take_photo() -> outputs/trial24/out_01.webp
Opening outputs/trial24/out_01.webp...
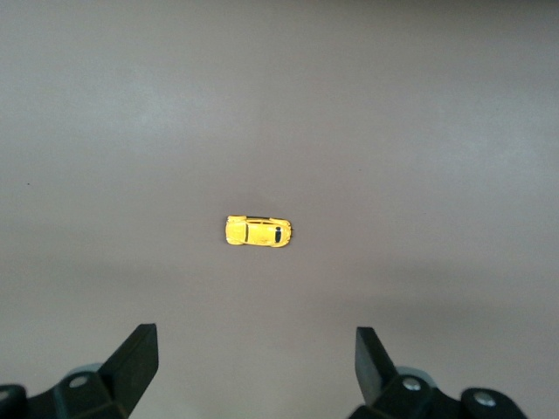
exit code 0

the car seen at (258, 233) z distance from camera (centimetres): 53.3
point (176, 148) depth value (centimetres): 55.8
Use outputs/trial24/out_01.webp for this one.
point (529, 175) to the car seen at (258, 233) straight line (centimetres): 44.8
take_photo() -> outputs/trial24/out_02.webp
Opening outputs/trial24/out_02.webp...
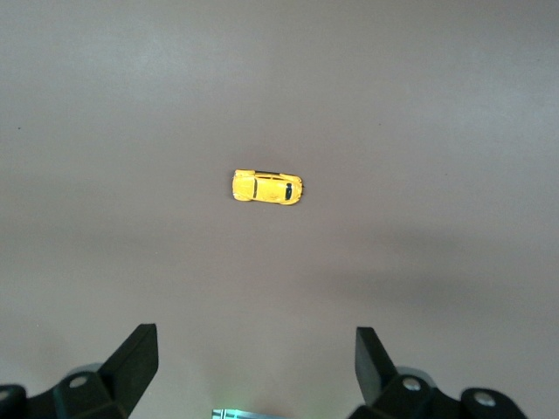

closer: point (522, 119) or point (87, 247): point (522, 119)
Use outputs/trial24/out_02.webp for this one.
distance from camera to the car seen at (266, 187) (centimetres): 49.7
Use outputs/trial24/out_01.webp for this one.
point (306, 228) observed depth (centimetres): 56.5
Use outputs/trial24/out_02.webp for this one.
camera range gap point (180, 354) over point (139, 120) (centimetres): 9.2
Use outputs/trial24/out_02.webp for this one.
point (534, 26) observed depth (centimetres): 46.4
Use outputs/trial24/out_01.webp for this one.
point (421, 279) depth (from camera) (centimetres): 56.7
